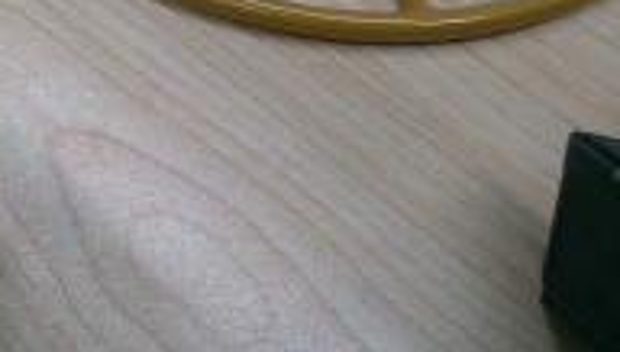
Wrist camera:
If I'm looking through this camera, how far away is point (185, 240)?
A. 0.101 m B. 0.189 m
A
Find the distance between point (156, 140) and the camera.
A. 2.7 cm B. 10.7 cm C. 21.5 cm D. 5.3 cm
B
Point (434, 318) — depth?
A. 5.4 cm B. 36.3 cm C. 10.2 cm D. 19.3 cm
C
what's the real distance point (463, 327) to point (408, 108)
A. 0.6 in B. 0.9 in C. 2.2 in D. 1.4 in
D
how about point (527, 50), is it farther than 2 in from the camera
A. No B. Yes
B
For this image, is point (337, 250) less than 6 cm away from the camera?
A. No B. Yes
A
